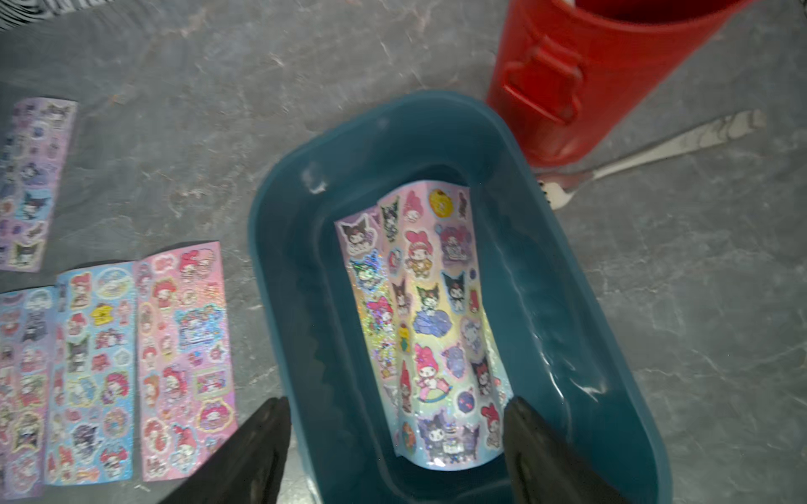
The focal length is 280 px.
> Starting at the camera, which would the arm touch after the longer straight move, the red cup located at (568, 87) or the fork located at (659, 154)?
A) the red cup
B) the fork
B)
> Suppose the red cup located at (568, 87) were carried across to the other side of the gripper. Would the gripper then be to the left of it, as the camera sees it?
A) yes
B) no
B)
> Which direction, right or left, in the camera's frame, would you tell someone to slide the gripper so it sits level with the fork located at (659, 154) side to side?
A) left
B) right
B)
